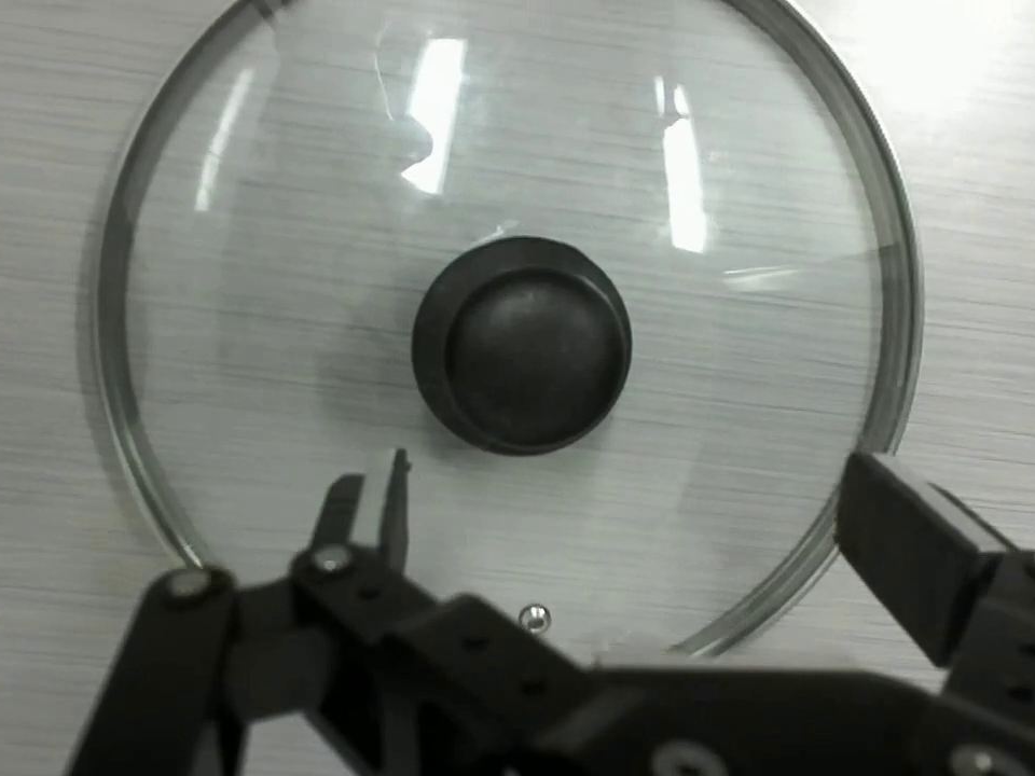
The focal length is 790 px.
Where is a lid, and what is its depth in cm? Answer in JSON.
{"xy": [510, 244], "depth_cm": 21.0}
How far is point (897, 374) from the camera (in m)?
0.25
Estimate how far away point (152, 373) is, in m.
0.24
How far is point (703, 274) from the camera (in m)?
0.25
